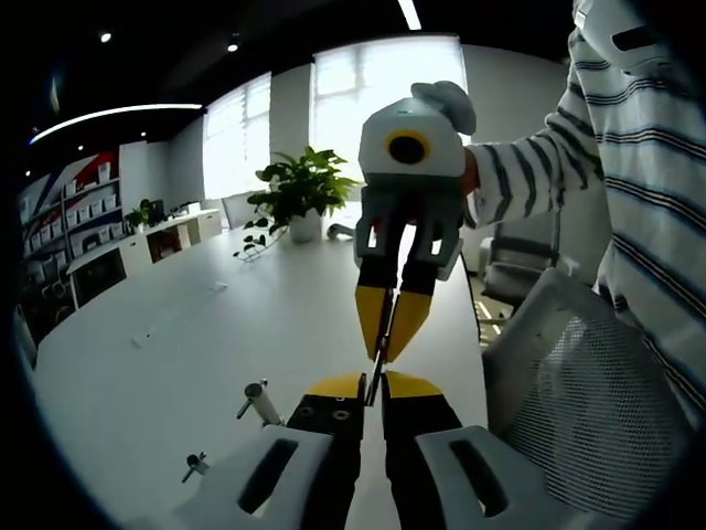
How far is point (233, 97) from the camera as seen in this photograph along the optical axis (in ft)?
8.091

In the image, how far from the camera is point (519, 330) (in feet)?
0.820

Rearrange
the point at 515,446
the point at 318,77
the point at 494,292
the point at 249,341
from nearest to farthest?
1. the point at 515,446
2. the point at 249,341
3. the point at 494,292
4. the point at 318,77

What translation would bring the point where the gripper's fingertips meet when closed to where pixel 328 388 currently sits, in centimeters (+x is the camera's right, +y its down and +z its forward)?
(-2.1, -0.7, -2.4)

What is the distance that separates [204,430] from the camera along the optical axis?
17.1cm

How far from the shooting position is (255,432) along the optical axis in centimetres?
18.8

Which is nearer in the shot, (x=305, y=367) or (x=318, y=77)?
(x=305, y=367)

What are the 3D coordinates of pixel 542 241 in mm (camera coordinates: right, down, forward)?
(1177, -196, 1270)

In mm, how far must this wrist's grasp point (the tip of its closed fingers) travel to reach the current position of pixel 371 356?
24

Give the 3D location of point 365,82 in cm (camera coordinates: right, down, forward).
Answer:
(-4.1, -204.7, 194.8)

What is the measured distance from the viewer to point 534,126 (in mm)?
1565

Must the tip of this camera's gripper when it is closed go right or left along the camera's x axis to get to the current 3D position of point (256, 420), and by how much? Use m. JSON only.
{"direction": "left", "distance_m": 0.132}

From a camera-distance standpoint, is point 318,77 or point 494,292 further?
point 318,77

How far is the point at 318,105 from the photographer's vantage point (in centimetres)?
218.4

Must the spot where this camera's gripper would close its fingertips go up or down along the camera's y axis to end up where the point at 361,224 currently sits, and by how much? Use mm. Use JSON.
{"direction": "up", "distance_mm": 93}

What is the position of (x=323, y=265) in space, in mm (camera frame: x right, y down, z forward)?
(-124, -12, 631)

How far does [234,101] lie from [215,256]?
3500 millimetres

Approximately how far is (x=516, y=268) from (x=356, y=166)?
1881 mm

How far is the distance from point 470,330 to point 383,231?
278 millimetres

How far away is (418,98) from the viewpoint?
5.15 inches

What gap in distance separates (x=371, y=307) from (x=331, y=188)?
767 millimetres

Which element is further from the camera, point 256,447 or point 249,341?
point 249,341

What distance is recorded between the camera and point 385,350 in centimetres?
13.7

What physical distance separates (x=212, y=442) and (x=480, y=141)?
8.315ft

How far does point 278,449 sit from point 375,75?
2.837 m

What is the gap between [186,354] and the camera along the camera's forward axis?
0.916 feet

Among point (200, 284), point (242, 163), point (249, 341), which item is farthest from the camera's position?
point (242, 163)
